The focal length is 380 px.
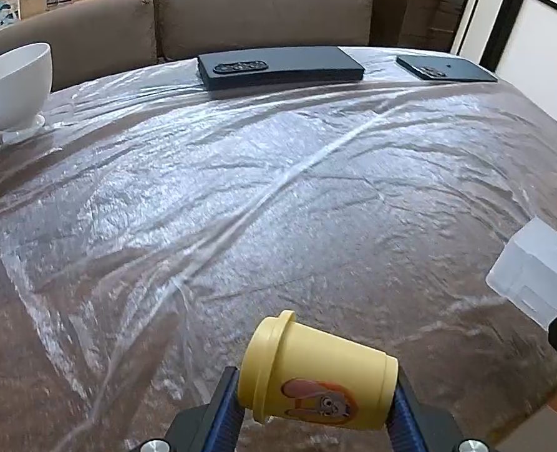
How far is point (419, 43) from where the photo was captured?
154.5 cm

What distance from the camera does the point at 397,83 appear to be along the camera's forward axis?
34.6 centimetres

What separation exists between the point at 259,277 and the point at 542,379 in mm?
147

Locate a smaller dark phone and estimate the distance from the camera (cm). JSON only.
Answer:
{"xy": [446, 68], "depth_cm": 39.9}

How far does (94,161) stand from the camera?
235mm

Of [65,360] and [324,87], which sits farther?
[324,87]

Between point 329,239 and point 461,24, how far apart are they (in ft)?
5.640

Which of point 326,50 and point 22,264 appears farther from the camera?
point 326,50

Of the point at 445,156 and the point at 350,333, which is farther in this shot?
the point at 445,156

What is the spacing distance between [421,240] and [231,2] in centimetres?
138.4

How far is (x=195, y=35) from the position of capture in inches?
51.04

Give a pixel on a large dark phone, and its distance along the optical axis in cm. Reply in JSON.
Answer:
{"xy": [281, 67], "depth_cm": 31.9}

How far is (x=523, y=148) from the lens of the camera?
0.297m

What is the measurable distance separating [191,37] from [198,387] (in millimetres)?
1429

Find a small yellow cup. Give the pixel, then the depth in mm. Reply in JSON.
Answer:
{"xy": [319, 381], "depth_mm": 93}

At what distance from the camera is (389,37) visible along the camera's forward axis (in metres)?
1.537

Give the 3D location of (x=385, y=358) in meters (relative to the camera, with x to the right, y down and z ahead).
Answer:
(0.030, 0.037, 0.100)

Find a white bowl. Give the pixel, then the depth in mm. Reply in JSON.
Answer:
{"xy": [10, 87], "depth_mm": 213}

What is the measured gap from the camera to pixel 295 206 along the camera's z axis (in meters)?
0.210

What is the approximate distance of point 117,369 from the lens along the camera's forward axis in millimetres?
139

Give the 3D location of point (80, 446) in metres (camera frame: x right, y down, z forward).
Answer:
(-0.078, 0.079, 0.114)

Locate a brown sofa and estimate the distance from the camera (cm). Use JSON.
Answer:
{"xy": [203, 25], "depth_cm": 128.0}
